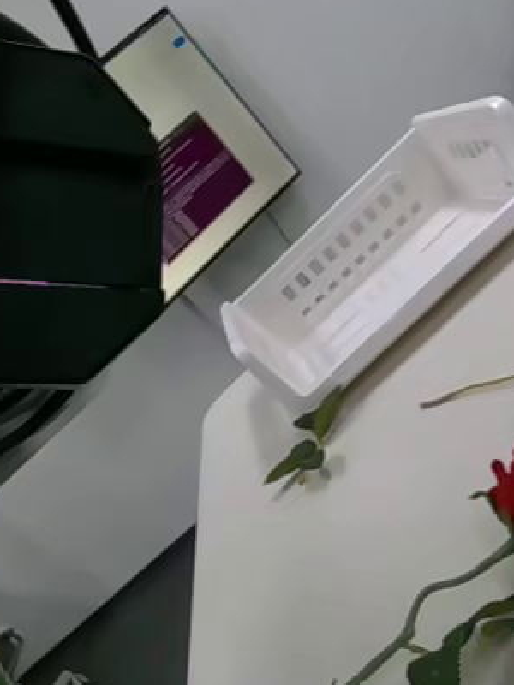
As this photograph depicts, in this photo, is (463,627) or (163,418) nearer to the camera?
(463,627)

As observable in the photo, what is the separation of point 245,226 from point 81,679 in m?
1.783

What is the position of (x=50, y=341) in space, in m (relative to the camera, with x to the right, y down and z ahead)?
(-0.038, 0.000, 0.128)

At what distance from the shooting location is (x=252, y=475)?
2.438ft

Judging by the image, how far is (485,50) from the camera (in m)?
2.229

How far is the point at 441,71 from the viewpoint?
2249 millimetres

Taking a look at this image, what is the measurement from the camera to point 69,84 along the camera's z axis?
13.2 cm

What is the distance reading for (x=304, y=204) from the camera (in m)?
2.383

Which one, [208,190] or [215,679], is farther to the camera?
[208,190]

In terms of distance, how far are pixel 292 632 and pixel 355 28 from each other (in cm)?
212.5

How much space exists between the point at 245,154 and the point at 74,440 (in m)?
1.253

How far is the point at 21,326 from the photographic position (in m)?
0.126

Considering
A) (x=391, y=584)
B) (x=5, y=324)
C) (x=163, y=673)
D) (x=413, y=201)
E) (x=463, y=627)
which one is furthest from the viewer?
(x=163, y=673)

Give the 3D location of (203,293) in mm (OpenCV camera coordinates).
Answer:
(-191, -169, 2454)

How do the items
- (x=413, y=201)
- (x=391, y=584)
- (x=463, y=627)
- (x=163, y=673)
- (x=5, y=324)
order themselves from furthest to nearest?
(x=163, y=673) > (x=413, y=201) > (x=391, y=584) > (x=463, y=627) > (x=5, y=324)

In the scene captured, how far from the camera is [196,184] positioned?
84.42 inches

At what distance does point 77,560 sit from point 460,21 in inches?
97.03

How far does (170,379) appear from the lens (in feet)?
8.393

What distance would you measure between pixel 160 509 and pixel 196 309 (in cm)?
86.9

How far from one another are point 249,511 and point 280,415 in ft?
0.542

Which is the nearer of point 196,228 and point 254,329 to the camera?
point 254,329

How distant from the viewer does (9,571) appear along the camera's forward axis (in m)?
2.784

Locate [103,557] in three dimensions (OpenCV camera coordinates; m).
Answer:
(-0.647, 0.909, 2.807)
